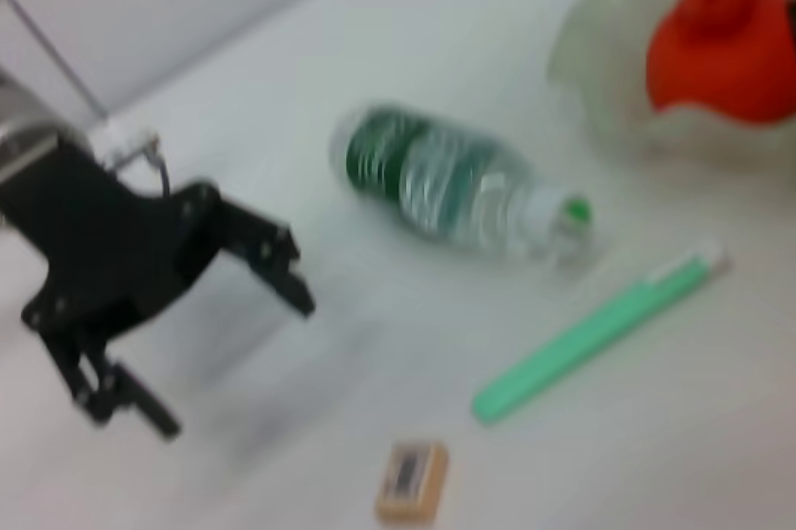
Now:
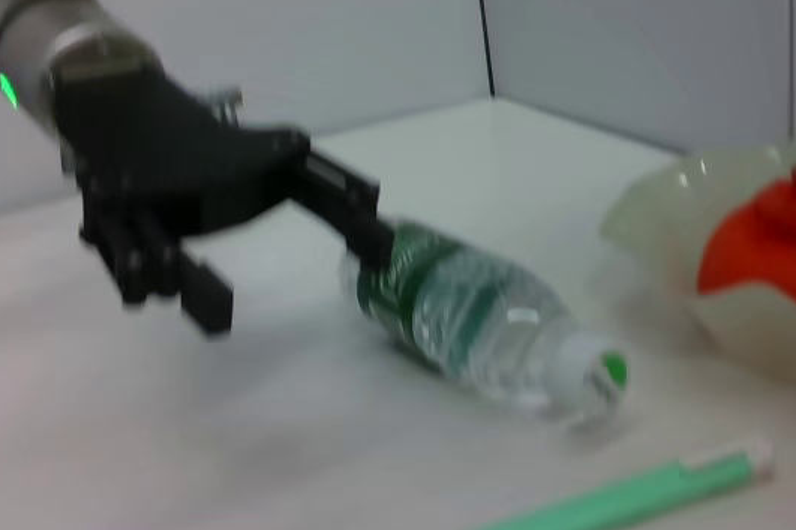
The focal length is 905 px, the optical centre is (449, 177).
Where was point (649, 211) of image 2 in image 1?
[590, 34]
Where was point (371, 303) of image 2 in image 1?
[361, 188]
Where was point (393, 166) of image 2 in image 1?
[360, 21]
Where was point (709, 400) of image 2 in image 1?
[670, 205]
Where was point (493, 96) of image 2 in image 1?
out of view
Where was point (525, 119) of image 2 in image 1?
out of view
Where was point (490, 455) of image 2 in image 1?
[493, 306]
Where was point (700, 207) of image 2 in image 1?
[639, 12]
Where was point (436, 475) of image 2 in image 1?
[452, 335]
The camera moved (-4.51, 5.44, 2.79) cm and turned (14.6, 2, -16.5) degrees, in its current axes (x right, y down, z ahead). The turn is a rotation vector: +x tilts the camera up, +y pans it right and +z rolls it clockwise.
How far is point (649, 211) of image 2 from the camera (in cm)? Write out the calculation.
In image 1: (590, 34)
Lens distortion: small
Corrected for the turn = (590, 34) rotated by (-14.6, -2, 16.5) degrees = (559, 304)
Disparity in y = 304 − 211 = 93 px
Pixels from centre = 304 − 177 = 127 px
Depth = (focal length × move down − pixels from centre × move ahead) ÷ disparity = (905 × 5.44 − 127 × 2.79) ÷ 93 = (4923.2 − 354.33) ÷ 93 = 4568.87 ÷ 93 = 49.1 cm
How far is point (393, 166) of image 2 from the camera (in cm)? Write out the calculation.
In image 1: (360, 21)
Lens distortion: small
Corrected for the turn = (360, 21) rotated by (-14.6, -2, 16.5) degrees = (344, 227)
Disparity in y = 227 − 166 = 61 px
Pixels from centre = 227 − 177 = 50 px
Depth = (focal length × move down − pixels from centre × move ahead) ÷ disparity = (905 × 5.44 − 50 × 2.79) ÷ 61 = (4923.2 − 139.5) ÷ 61 = 4783.7 ÷ 61 = 78.4 cm
